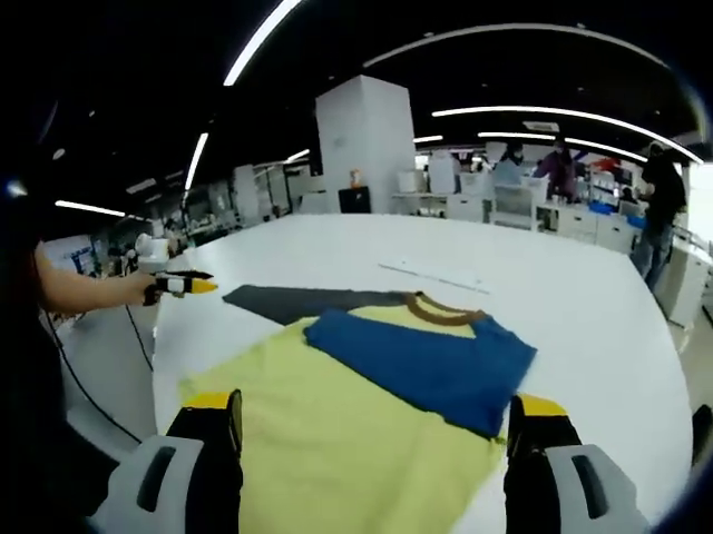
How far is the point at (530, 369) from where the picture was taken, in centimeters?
22.9
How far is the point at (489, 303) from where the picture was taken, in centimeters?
37.8
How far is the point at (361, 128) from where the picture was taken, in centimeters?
251.2
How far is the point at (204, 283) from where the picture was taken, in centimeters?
34.1
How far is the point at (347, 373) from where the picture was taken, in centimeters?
27.6
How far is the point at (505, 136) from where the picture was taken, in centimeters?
468.2
